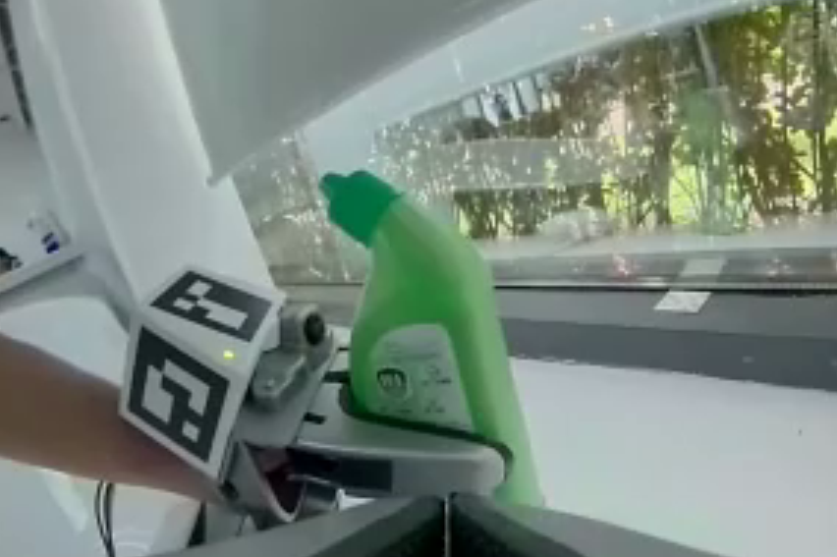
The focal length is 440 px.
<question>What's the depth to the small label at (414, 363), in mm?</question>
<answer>203 millimetres</answer>
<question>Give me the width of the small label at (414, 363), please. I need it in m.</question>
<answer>0.041 metres</answer>
